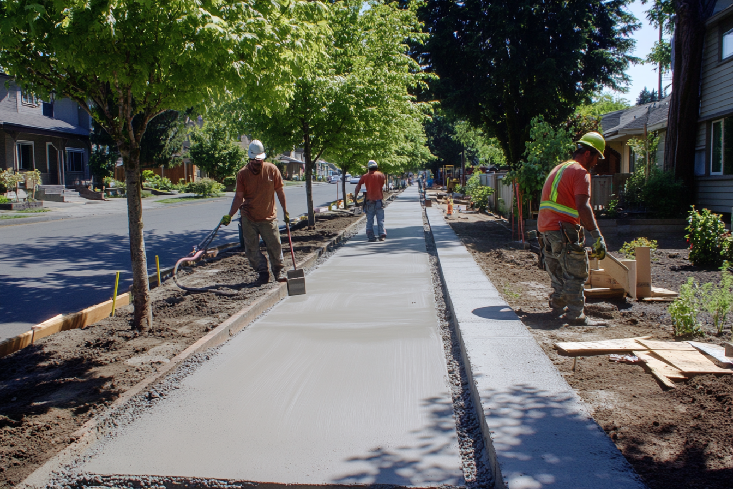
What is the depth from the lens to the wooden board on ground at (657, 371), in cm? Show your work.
Edge pixels: (633, 350), (675, 387)
True size across the view: about 39.3 cm
Size in pixels = sqrt((675 - 633)^2 + (387 - 350)^2) = 56 px
Focal length: about 560 px
Depth = focal length * true size / size in pixels = 560 * 39.3 / 56 = 393.0 cm
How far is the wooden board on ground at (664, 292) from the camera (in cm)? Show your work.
Edge pixels: (651, 292), (678, 292)
True size across the view: about 32.3 cm
Size in pixels = 678 - 651 = 27 px
Depth = focal length * true size / size in pixels = 560 * 32.3 / 27 = 669.9 cm
